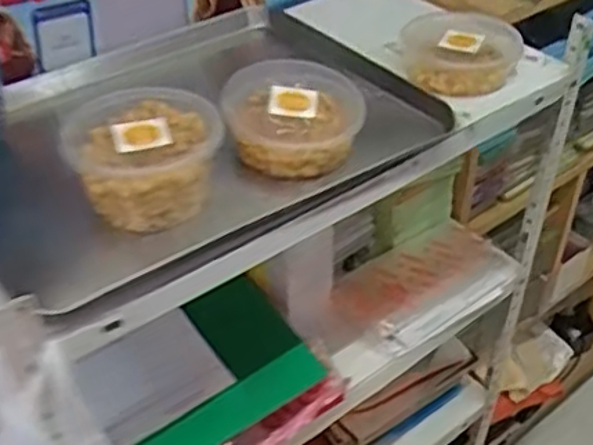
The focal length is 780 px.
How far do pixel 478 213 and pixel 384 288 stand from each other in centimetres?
26.8

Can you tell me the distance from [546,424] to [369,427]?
868 millimetres

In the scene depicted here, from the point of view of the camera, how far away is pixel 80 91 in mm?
761

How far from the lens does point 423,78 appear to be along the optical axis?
2.444 feet

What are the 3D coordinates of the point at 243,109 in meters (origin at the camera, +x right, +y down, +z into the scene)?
(-0.045, -0.097, 0.670)

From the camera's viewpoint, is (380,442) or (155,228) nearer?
(155,228)

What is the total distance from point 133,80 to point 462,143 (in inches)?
12.97

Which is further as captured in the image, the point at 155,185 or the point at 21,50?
the point at 21,50

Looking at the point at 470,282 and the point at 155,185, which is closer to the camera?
the point at 155,185

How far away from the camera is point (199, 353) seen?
0.727m

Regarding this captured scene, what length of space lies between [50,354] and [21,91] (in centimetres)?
31.5

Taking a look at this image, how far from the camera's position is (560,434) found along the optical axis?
1.694 m

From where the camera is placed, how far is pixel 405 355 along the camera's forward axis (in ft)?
2.785

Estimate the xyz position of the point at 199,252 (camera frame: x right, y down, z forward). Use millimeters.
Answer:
(-68, 21, 552)

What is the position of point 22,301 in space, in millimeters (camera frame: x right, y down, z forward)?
(-163, 47, 464)

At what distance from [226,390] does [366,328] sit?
211 millimetres

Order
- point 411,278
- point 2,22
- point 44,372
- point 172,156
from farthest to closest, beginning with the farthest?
point 411,278
point 2,22
point 172,156
point 44,372

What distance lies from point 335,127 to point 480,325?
705 millimetres

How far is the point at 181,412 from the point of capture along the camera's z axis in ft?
2.347

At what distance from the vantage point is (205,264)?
0.559 m

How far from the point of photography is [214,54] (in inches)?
32.43

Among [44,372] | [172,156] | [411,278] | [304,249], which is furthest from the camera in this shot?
[411,278]

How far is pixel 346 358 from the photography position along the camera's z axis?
2.754 ft
